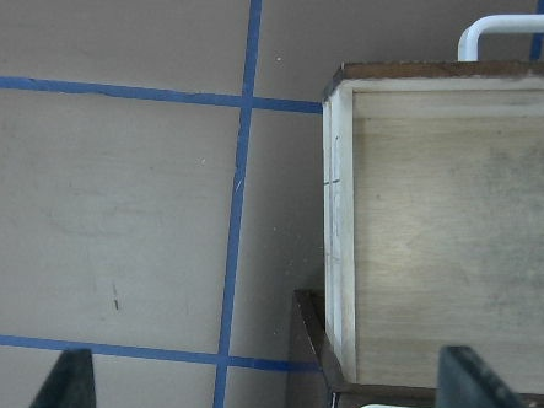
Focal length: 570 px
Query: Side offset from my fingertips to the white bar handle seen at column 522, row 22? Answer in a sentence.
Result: The left/right gap between the gripper fingers and the white bar handle seen at column 522, row 22 measures 16.6 centimetres to the right.
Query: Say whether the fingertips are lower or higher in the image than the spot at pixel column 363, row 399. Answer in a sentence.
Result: The fingertips are higher in the image.
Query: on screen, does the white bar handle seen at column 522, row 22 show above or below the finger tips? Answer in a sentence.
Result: In the picture, the white bar handle seen at column 522, row 22 is above the finger tips.
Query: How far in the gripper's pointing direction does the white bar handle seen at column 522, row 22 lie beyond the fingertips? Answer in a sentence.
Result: Along the gripper's pointing direction, the white bar handle seen at column 522, row 22 lies ahead of the fingertips by 22.4 centimetres.
